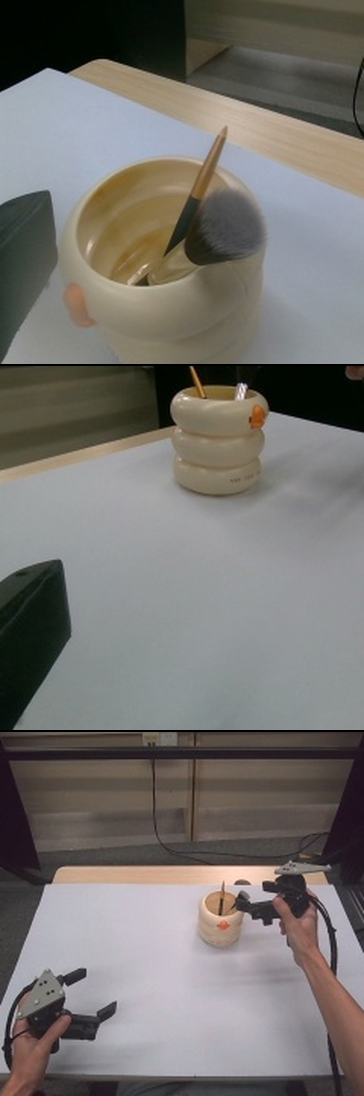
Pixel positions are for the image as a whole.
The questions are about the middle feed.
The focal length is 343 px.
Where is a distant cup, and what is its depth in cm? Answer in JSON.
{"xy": [218, 437], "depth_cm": 33.9}
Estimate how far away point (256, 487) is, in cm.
39.6
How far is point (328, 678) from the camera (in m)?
0.192
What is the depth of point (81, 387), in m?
1.513
